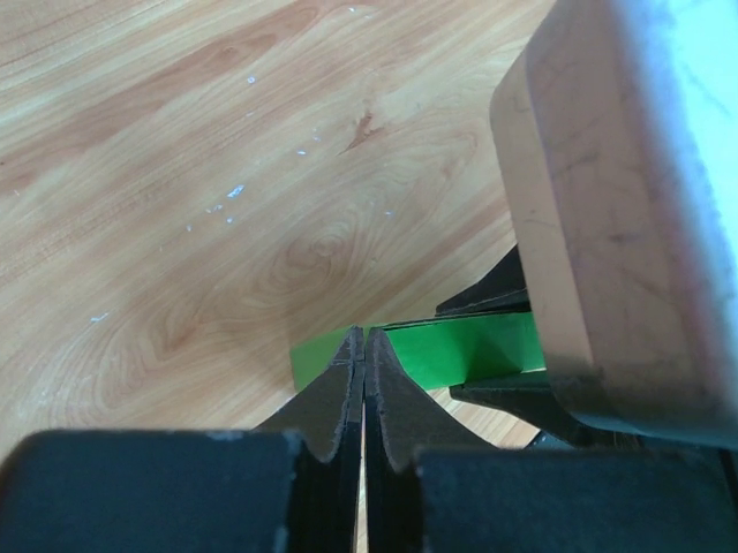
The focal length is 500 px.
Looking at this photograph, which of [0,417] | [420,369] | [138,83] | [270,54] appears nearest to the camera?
[420,369]

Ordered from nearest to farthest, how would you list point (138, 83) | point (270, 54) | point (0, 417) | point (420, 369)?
1. point (420, 369)
2. point (0, 417)
3. point (138, 83)
4. point (270, 54)

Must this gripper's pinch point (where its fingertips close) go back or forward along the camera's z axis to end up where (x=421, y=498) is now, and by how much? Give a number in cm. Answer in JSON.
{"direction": "back", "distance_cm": 11.2}

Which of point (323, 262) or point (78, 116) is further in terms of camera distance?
point (323, 262)

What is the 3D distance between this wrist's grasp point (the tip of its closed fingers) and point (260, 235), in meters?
0.104

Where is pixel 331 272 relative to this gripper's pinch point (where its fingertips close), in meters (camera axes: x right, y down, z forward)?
(-0.017, -0.021, 0.098)

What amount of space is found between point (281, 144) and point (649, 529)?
23.1 centimetres

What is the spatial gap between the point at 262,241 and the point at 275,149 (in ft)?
0.147

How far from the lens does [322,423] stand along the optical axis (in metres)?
0.080

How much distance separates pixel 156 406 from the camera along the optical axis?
211 mm

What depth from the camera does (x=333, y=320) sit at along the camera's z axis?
9.71 inches

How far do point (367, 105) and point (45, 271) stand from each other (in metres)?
0.166

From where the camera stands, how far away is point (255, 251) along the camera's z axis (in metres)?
0.231

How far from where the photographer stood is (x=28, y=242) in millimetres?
194

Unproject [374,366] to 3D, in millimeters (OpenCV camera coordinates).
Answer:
(1, 20, 111)

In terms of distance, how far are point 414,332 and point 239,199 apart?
11.3 centimetres

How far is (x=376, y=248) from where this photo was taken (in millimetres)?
258

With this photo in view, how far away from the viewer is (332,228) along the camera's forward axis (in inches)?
9.76

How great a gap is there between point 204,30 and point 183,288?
11.8 centimetres

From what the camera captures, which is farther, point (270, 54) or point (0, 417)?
point (270, 54)

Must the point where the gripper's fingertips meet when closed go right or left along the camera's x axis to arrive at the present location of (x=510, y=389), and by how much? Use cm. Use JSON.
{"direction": "right", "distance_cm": 4.5}

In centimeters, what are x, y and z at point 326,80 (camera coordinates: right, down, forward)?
(-2.1, -9.8, 25.0)

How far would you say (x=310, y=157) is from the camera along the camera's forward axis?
0.803 feet

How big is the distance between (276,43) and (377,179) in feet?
0.267

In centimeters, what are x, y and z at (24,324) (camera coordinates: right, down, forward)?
(-13.4, 1.9, 19.2)

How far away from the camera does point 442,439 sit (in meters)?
0.074

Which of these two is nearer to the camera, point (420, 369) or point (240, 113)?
point (420, 369)
